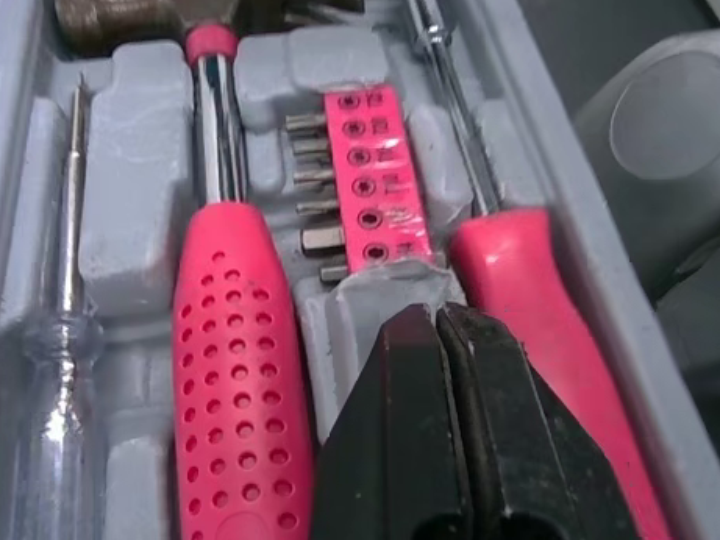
**Question:** depth of the pink bit holder at pixel (356, 169)
**Answer:** 12.5 cm.

**Question:** What's the z-distance of the spot at (555, 125) from the camera?
**Answer:** Its depth is about 13.0 cm.

**Question:** Looking at this photo, what's the depth of the spot at (260, 241)?
**Answer:** The camera is 11.7 cm from the spot at (260, 241).

**Question:** Measure the spot at (260, 241) to the pink bit holder at pixel (356, 169), straight line.
**Answer:** Somewhere around 2.5 cm.

**Question:** Does the spot at (658, 512) appear closer to the camera than the spot at (58, 339) in this picture? Yes or no?
**Answer:** yes

